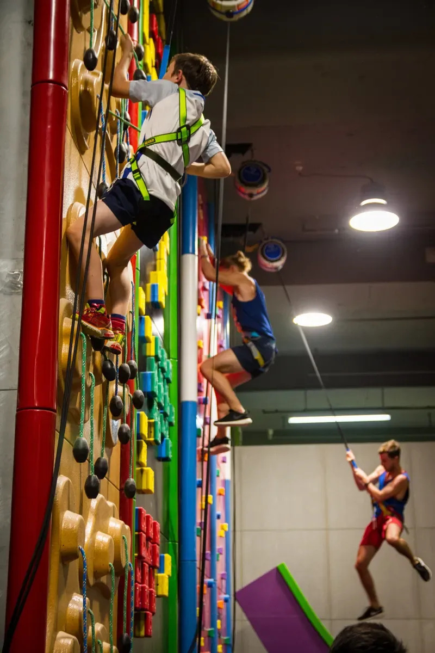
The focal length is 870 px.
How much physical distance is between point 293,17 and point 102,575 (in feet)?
13.6

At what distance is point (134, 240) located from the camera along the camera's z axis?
9.53 feet

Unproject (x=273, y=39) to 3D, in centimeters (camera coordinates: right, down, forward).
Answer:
(37, -190, 578)

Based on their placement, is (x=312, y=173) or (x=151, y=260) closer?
(x=151, y=260)

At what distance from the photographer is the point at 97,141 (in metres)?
2.86

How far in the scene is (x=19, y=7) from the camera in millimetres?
2557

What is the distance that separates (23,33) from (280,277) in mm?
6209

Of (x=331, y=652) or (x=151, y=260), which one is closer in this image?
(x=331, y=652)

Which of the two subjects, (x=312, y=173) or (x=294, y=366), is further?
(x=294, y=366)

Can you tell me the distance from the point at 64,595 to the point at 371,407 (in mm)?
9987

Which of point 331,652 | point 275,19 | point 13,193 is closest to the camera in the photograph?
point 331,652

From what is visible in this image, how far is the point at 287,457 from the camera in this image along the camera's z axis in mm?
11609

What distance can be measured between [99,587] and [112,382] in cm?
72

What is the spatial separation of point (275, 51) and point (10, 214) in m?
3.89

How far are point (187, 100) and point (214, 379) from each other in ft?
9.71

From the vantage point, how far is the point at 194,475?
539cm

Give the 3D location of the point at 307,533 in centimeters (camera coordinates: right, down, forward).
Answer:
(116, 266, 1125)

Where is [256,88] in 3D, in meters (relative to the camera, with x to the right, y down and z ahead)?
(0.27, -1.68, 6.16)

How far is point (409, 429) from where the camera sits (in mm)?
11750

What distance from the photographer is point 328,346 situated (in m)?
11.9

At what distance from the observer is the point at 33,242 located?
2324mm

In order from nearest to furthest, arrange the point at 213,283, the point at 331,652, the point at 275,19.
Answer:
the point at 331,652 → the point at 275,19 → the point at 213,283

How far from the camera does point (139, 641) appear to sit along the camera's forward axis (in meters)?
4.16
